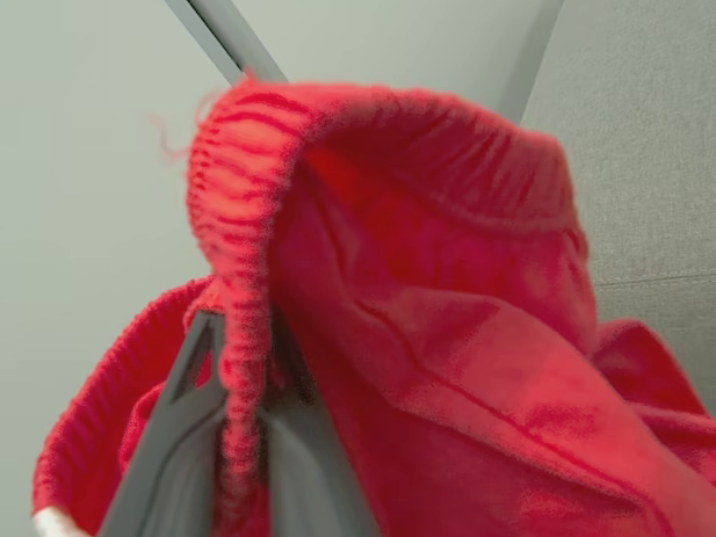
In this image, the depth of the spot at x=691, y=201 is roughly 52 cm.
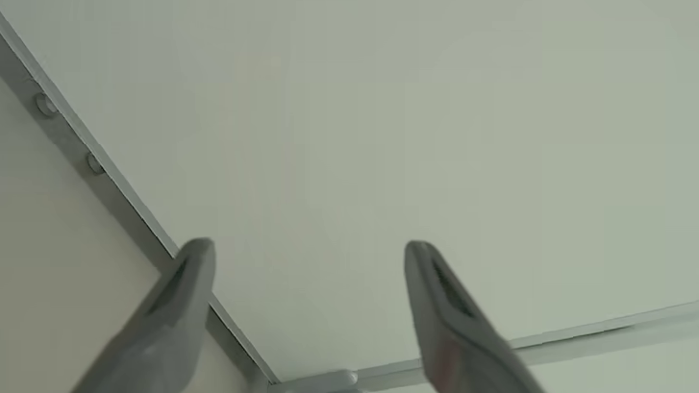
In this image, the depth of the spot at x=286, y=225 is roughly 72 cm.
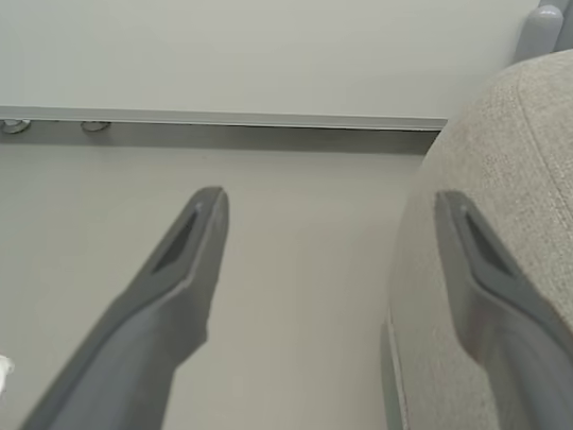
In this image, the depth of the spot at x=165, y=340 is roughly 9 cm.
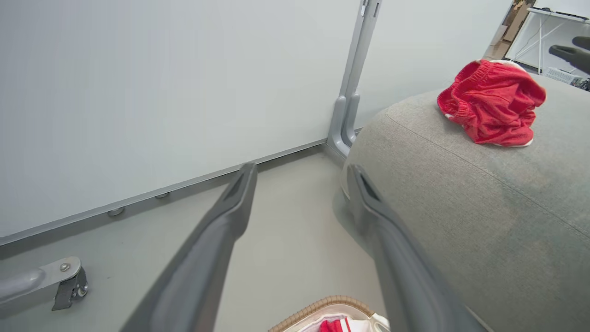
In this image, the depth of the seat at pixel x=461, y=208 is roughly 35 cm.
